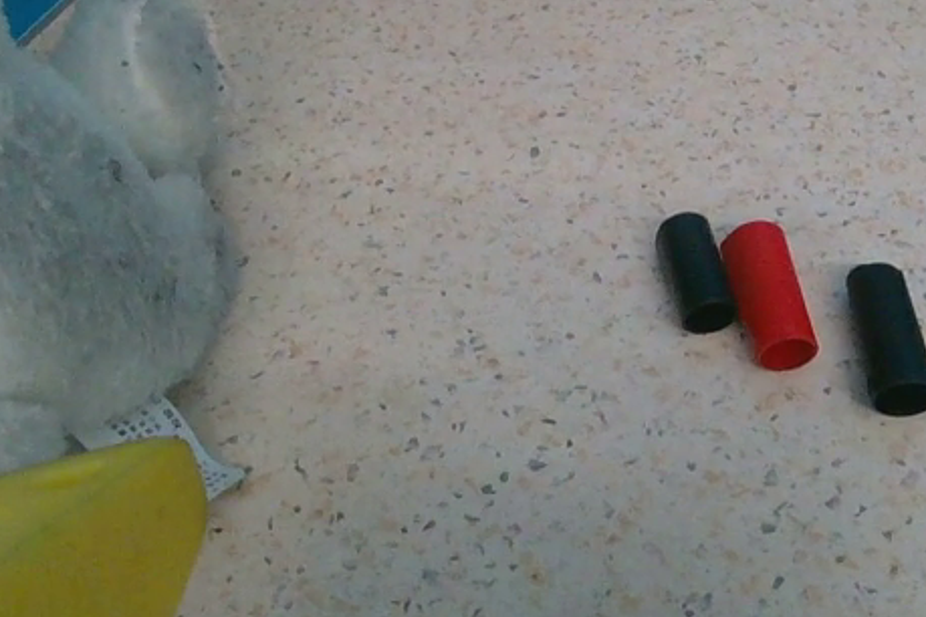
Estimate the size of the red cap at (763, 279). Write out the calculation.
Physical size ≈ 3.9 cm
Endpoints: (746, 224), (791, 368)
Size in pixels = √((791 - 746)² + (368 - 224)²) = 151 px
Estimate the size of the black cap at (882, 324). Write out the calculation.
Physical size ≈ 3.9 cm
Endpoints: (864, 264), (911, 414)
Size in pixels = √((911 - 864)² + (414 - 264)²) = 157 px
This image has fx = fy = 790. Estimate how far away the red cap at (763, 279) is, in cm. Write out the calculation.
Distance = focal length · physical size / size in pixels = 790 · 3.9 / 151 = 20.4 cm
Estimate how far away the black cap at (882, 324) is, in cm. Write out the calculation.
Distance = focal length · physical size / size in pixels = 790 · 3.9 / 157 = 19.6 cm
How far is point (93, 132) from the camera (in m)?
0.168
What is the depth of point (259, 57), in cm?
30.6
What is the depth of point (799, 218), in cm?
23.4
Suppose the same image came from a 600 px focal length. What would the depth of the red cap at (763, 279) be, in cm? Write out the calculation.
Distance = focal length · physical size / size in pixels = 600 · 3.9 / 151 = 15.5 cm
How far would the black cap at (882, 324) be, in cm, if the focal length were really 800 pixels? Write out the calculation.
Distance = focal length · physical size / size in pixels = 800 · 3.9 / 157 = 19.9 cm
